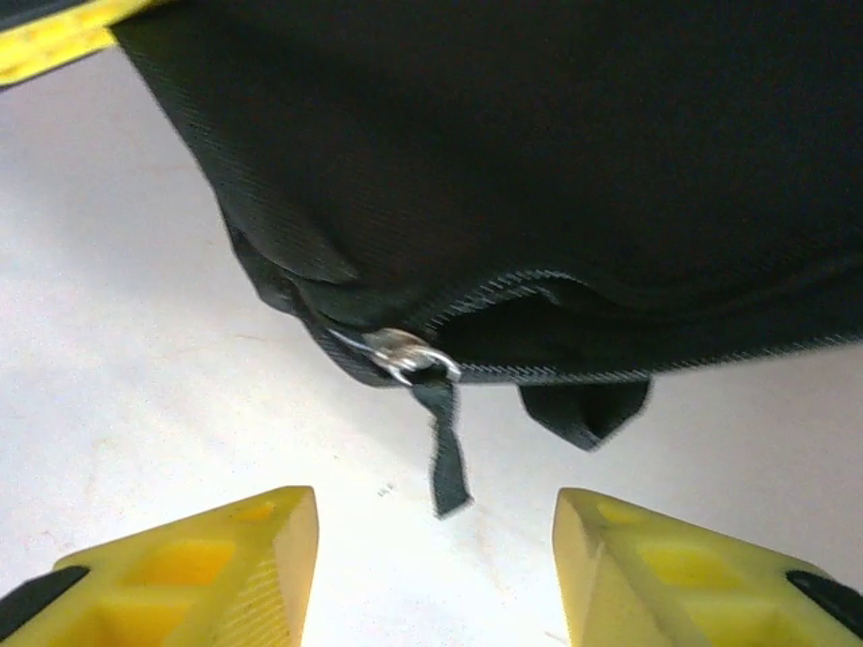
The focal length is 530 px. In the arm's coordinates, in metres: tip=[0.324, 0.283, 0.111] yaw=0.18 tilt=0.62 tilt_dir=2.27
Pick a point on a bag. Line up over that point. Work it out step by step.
Bag: pixel (573, 201)
Going straight down, the gripper lands at: (529, 437)
Error right in the image ≈ 0.021 m
Error up in the image ≈ 0.065 m
Image right, in the arm's axes = (cos(yaw), sin(yaw)) = (cos(0.18), sin(0.18)) = (0.984, 0.179)
Image up, in the arm's axes = (-sin(yaw), cos(yaw)) = (-0.179, 0.984)
Move = error right × image right + error up × image up = 0.021 × (0.984, 0.179) + 0.065 × (-0.179, 0.984) = (0.009, 0.068) m
Target = tip + move = (0.324, 0.283) + (0.009, 0.068) = (0.333, 0.351) m
Length of the move = √(0.009² + 0.068²) = 0.069 m
Lined up before moving (within 0.02 m)? 0.069 ≥ 0.02, so no
